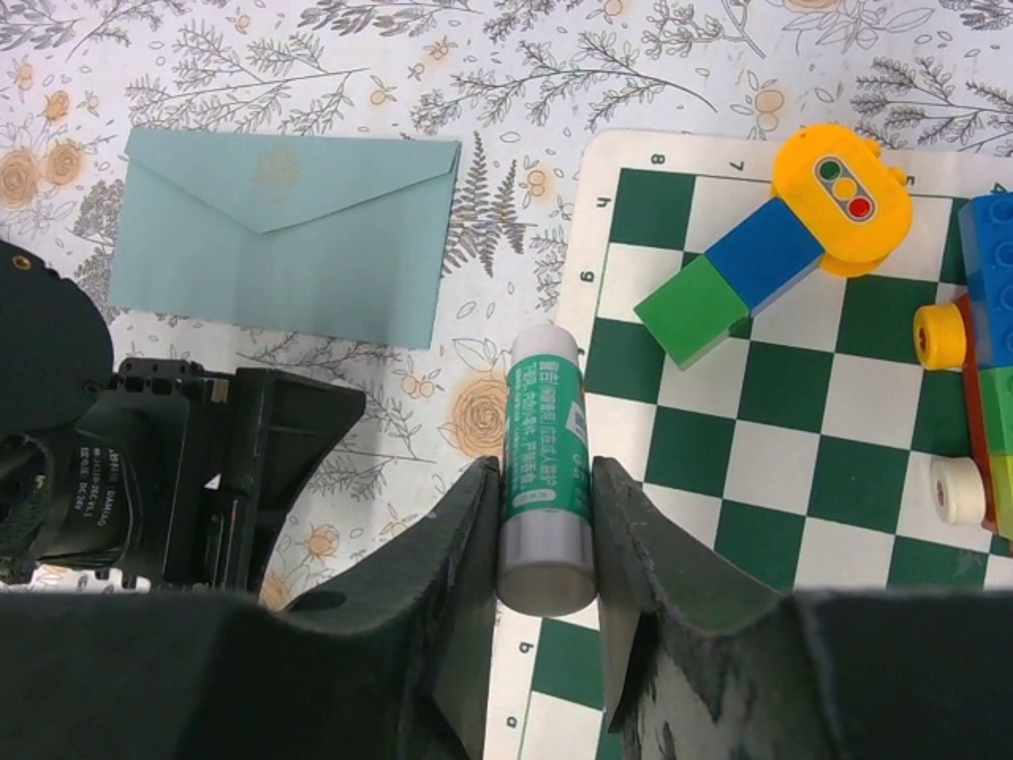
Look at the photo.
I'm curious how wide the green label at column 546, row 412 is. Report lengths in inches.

0.7 inches.

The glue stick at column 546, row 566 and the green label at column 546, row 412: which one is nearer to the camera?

The glue stick.

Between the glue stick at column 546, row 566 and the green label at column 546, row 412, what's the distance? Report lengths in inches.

1.6 inches.

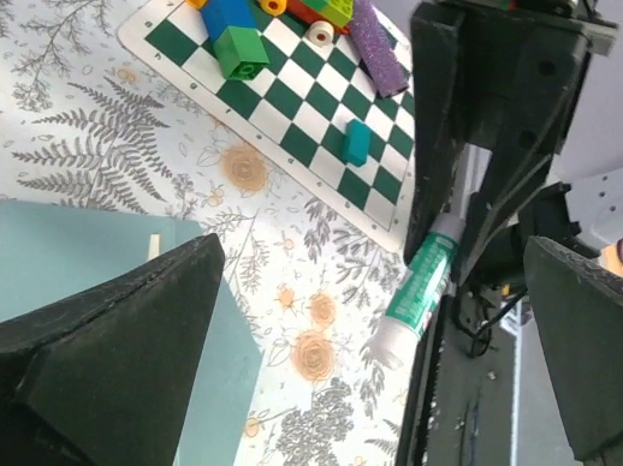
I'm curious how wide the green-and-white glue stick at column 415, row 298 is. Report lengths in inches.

0.7 inches.

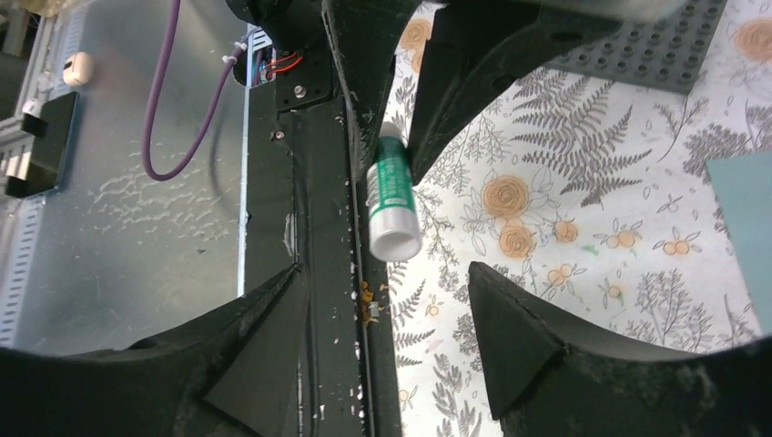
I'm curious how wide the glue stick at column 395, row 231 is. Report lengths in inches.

0.7 inches.

